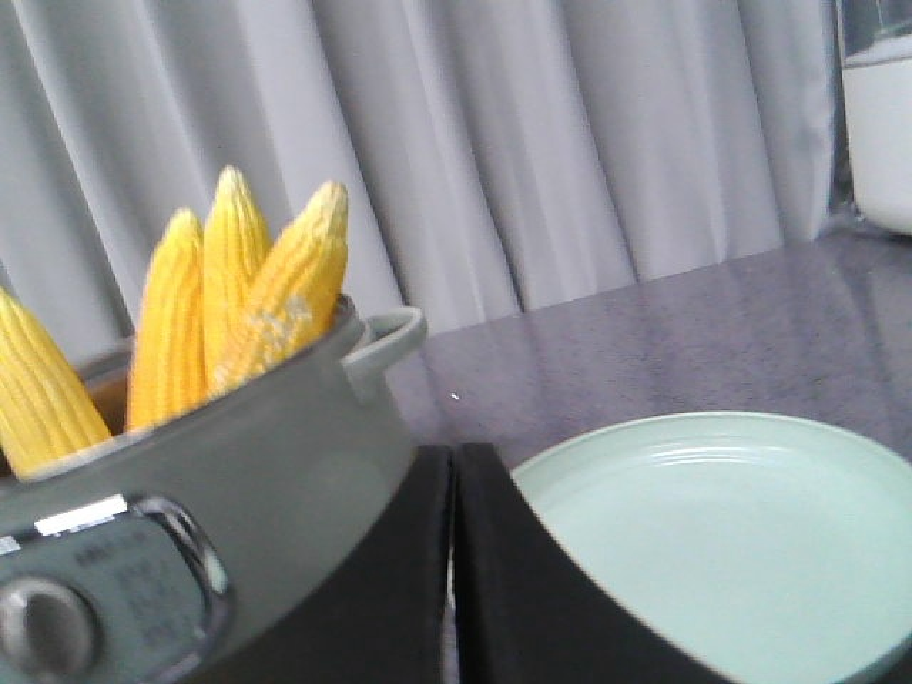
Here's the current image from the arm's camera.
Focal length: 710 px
In the gripper frame, where vertically is the green plate compared with the gripper's line of pointing? Answer in a sentence.
=> In the gripper's frame, the green plate sits relative to its pointing line, up or down, at 0.127 metres down.
Operator check: the pot located at (x=157, y=549) left or right of TCP? Answer in a sentence.
=> Relative to the end effector, the pot located at (x=157, y=549) falls on the left.
Please report the left/right offset of the green plate from the gripper. Answer in a sentence.
=> With respect to the gripper tips, the lateral displacement of the green plate is 0.129 metres to the right.
from the fingertips, is the corn located at (x=49, y=413) under 0.2 metres away
=> Nope.
how far do the fingers have to go forward to get to the green plate
Answer in a sentence.
=> Looking down the gripper's axis, the fingertips are behind the green plate by 0.153 metres.
